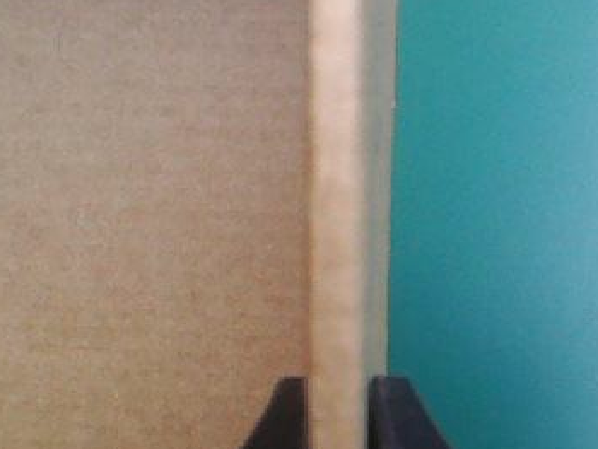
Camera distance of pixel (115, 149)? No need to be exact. 16 cm
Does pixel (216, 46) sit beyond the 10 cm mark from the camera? Yes
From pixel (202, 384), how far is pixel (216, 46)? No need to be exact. 6 cm
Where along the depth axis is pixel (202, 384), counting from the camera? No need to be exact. 16 cm
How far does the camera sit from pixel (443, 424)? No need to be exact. 30 cm
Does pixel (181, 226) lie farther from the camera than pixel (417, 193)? No
